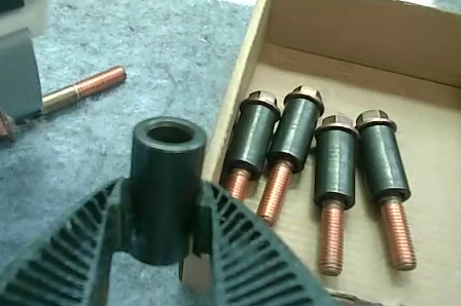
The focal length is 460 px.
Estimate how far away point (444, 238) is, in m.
0.21
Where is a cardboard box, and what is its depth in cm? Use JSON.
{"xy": [360, 22], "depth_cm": 24.9}
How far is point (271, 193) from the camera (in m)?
0.21
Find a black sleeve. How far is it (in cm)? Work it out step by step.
Pixel: (168, 156)
Endpoints: (156, 265), (171, 117)
Apparent size = sqrt((171 - 156)^2 + (265 - 117)^2) = 149 px
True size: about 4.0 cm
Distance = focal length * true size / apparent size = 460 * 4.0 / 149 = 12.3 cm
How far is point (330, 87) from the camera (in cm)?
26.0
